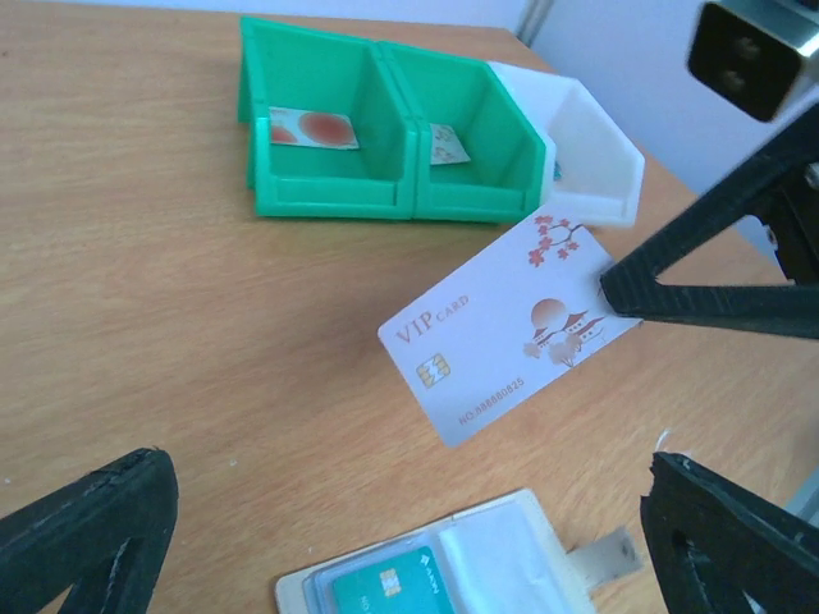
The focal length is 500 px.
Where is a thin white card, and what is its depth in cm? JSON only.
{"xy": [521, 314], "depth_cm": 17.7}
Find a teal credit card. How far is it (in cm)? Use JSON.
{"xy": [405, 585], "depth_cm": 24.5}
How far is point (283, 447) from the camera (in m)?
0.28
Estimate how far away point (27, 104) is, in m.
0.38
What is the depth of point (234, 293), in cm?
33.4
